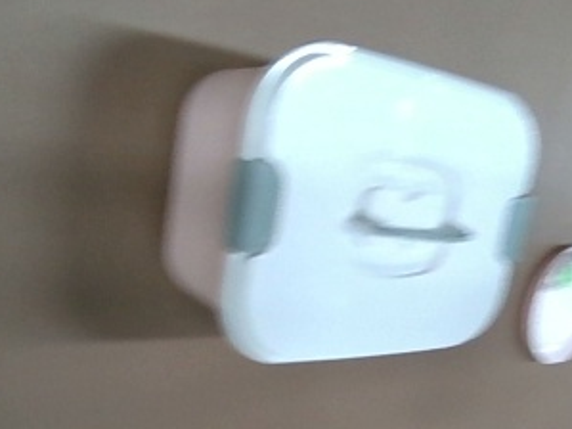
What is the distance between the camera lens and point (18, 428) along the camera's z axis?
0.60 metres

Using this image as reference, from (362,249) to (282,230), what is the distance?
0.09m

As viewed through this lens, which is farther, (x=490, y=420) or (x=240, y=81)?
(x=490, y=420)

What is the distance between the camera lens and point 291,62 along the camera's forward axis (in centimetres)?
52.4

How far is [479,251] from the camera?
27.01 inches

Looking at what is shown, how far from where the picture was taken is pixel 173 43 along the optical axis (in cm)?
63.1

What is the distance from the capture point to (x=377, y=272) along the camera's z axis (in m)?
0.61

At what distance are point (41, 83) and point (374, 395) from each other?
518 millimetres

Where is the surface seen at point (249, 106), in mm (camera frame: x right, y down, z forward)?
(-24, -72, 520)

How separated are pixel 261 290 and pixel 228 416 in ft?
0.83

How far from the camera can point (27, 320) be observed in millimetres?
594

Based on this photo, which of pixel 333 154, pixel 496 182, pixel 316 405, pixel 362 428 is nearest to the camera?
pixel 333 154

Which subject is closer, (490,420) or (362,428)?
(362,428)

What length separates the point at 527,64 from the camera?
92.5cm

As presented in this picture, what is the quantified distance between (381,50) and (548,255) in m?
0.45

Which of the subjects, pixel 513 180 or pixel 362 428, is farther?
pixel 362 428

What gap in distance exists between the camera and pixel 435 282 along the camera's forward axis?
2.155 ft

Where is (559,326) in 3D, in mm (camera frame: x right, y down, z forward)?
(412, 168, 1087)

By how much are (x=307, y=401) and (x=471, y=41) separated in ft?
1.45

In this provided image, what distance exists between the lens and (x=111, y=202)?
0.62 metres

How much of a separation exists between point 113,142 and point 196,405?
10.39 inches

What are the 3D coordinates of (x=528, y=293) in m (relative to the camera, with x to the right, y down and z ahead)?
(0.345, 0.112, 1.032)

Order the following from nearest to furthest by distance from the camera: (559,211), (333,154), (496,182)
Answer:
(333,154), (496,182), (559,211)
